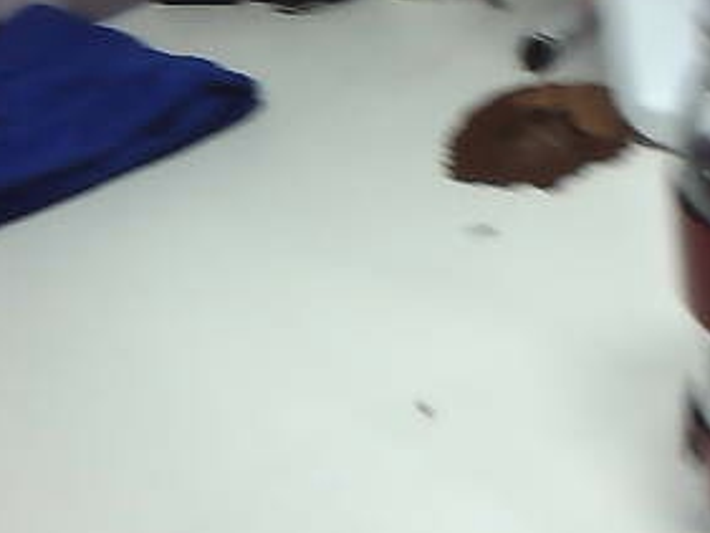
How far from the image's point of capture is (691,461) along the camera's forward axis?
274 millimetres

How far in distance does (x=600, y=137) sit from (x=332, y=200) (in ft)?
0.356

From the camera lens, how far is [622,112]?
0.433 m

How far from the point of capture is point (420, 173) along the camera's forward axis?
457mm

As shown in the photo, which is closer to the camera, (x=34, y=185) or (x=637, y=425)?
(x=637, y=425)

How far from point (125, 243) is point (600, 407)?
22.8 cm

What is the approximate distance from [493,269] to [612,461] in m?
0.109

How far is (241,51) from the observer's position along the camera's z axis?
65.0cm

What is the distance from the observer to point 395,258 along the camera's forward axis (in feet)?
1.314

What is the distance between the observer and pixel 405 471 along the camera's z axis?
0.979ft

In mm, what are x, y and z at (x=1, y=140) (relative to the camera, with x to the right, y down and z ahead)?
(-144, -52, 507)

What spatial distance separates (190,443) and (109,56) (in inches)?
12.57

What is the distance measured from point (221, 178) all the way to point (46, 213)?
0.242 feet

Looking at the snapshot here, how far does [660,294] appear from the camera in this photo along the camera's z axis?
34.1cm

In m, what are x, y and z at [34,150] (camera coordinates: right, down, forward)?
(-0.132, -0.048, 0.507)

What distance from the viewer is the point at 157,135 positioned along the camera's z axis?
0.533 m

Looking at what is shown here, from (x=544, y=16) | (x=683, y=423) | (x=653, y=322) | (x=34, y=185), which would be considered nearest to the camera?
(x=683, y=423)

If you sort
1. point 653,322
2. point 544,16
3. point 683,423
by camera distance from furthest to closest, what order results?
point 544,16, point 653,322, point 683,423

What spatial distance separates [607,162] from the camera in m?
0.427

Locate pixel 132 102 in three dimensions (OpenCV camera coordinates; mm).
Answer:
(-97, -73, 534)

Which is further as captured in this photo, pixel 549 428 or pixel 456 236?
pixel 456 236

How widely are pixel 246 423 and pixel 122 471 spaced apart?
0.035m
